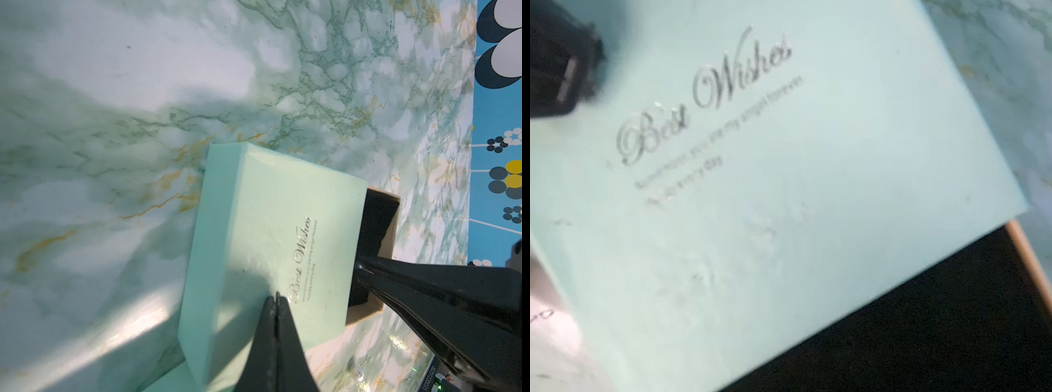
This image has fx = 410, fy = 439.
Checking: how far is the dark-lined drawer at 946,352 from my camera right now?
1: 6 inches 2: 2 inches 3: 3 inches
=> 3
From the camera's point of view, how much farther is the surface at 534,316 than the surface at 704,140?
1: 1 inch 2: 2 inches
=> 2
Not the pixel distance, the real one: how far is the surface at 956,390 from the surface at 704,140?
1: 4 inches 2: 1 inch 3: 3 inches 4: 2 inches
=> 3
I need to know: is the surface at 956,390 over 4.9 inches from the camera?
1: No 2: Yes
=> 1
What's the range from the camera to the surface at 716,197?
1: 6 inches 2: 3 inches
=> 2
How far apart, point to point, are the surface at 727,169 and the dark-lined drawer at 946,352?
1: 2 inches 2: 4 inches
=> 1
